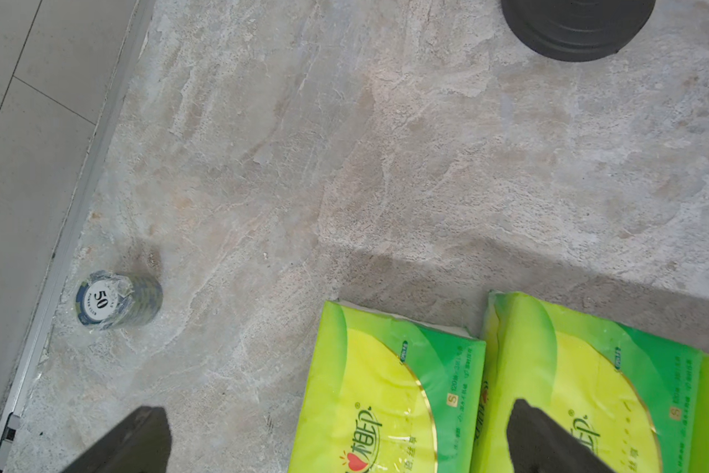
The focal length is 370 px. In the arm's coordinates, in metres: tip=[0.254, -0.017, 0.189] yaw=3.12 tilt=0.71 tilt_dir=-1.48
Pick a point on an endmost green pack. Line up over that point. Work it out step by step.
Endmost green pack: at (382, 448)
Where the gripper would land: (361, 358)
Gap right in the image ~ 0.010 m
Gap up in the image ~ -0.041 m
Image right, in the arm's axes = (cos(yaw), sin(yaw)) = (cos(3.12), sin(3.12)) = (-1.000, 0.022)
Image up, in the arm's axes = (-sin(yaw), cos(yaw)) = (-0.022, -1.000)
Move = gap right * image right + gap up * image up = 0.010 * (-1.000, 0.022) + (-0.041) * (-0.022, -1.000) = (-0.009, 0.041) m
Target = tip + move = (0.254, -0.017) + (-0.009, 0.041) = (0.245, 0.024) m
Length of the move = sqrt((-0.009)**2 + 0.041**2) = 0.042 m
Lined up before moving (within 0.02 m)? 0.042 >= 0.02, so no
